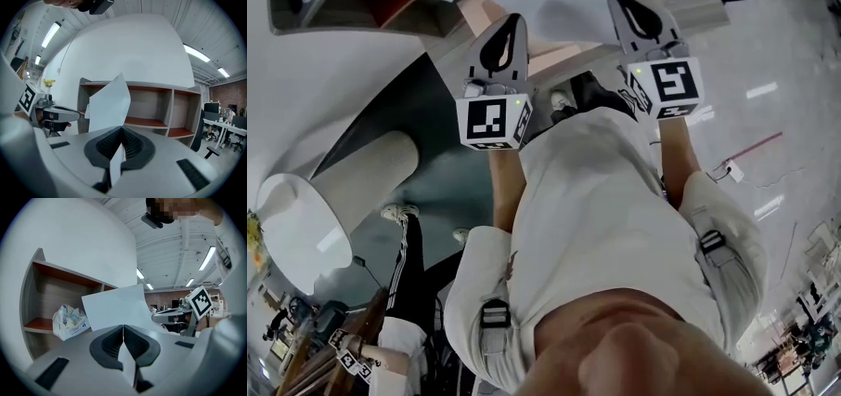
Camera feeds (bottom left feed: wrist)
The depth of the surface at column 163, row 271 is 2.3 metres.
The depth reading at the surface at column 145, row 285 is 4.0 metres.
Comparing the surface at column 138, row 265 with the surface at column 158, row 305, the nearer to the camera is the surface at column 138, row 265.
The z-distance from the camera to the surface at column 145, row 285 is 4.0 metres.
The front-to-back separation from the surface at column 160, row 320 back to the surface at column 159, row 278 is 2.9 metres.
